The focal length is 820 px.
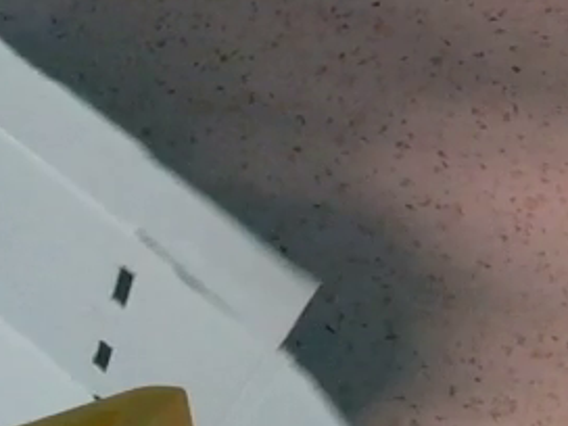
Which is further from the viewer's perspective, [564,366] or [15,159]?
[564,366]

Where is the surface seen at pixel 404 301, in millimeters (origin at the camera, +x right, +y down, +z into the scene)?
(39, 29, 268)

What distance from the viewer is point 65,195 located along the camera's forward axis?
8.24 inches

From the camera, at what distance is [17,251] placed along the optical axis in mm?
247

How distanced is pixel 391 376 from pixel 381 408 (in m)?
0.010

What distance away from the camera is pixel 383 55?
283 mm

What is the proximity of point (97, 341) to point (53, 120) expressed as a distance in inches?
3.19

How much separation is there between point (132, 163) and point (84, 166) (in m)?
0.016

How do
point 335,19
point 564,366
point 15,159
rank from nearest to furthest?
1. point 15,159
2. point 564,366
3. point 335,19

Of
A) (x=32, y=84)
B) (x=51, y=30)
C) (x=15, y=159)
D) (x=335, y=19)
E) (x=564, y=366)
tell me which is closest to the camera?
(x=32, y=84)

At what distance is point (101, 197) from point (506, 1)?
150mm

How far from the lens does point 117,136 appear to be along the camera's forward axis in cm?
18.5

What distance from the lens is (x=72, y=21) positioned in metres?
0.343

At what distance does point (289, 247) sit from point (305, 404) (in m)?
0.095

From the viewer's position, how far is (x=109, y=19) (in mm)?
335

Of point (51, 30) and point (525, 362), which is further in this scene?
point (51, 30)

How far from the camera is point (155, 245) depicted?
199 mm

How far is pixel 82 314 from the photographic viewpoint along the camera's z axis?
247mm

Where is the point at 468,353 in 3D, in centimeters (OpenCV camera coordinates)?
(5.8, 4.4, 25.6)

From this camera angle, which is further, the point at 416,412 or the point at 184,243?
the point at 416,412

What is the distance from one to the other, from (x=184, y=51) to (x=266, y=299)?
15.9 cm

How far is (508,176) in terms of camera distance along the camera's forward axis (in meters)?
0.258

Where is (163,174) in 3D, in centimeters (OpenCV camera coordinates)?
(-2.6, -0.9, 18.4)
